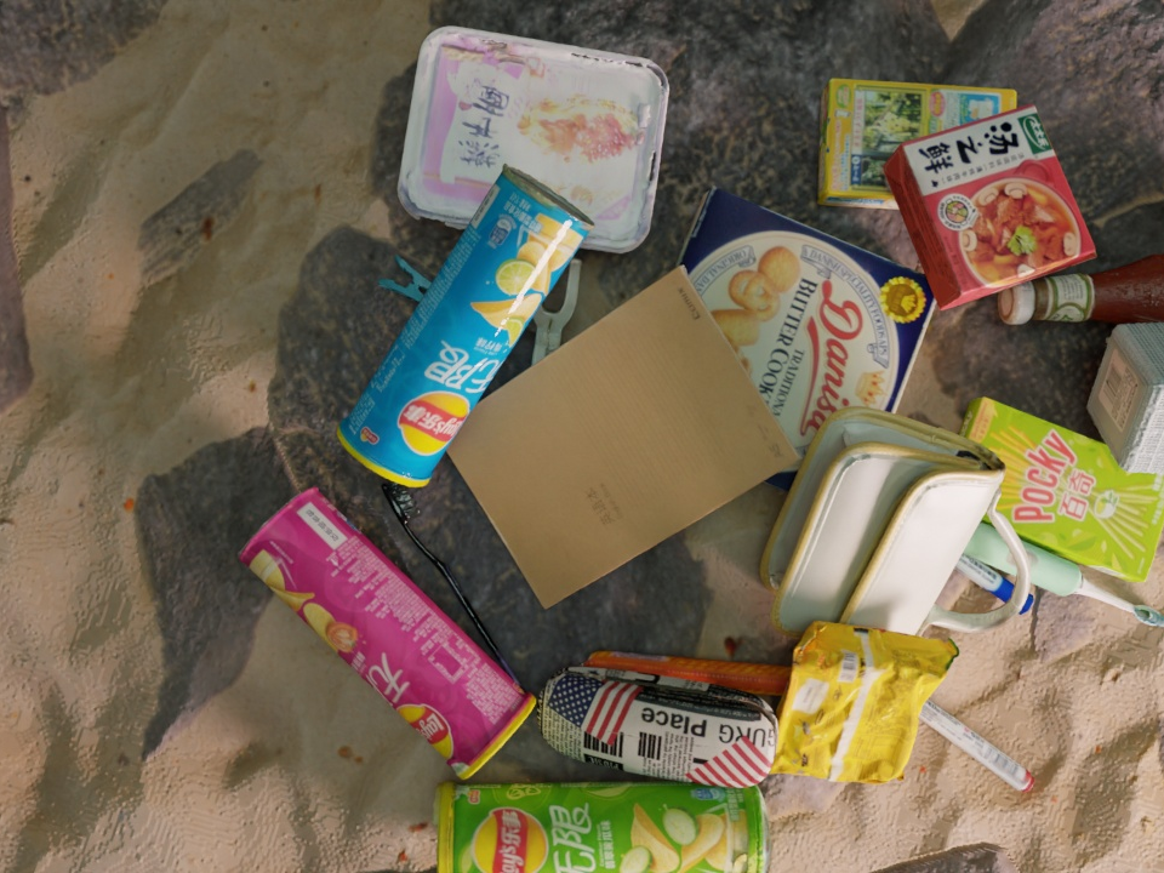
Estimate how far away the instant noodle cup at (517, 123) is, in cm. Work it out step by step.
Endpoints: (408, 119), (660, 160)
True size ≈ 18.0 cm
Apparent size = √((660 − 408)² + (160 − 119)²) = 255 px
Focal length ≈ 1110 px
Depth = focal length × true size ÷ apparent size = 1110 × 18.0 ÷ 255 = 78.4 cm
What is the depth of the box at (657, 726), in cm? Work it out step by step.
Endpoints: (538, 708), (776, 746)
True size ≈ 16.2 cm
Apparent size = √((776 − 538)² + (746 − 708)²) = 241 px
Depth = focal length × true size ÷ apparent size = 1110 × 16.2 ÷ 241 = 74.6 cm
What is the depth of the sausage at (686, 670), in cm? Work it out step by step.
Endpoints: (584, 662), (788, 682)
True size ≈ 14.4 cm
Apparent size = √((788 − 584)² + (682 − 662)²) = 205 px
Depth = focal length × true size ÷ apparent size = 1110 × 14.4 ÷ 205 = 78.0 cm
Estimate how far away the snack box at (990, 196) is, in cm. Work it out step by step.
Endpoints: (958, 125), (1017, 285)
True size ≈ 11.7 cm
Apparent size = √((1017 − 958)² + (285 − 125)²) = 171 px
Depth = focal length × true size ÷ apparent size = 1110 × 11.7 ÷ 171 = 75.9 cm
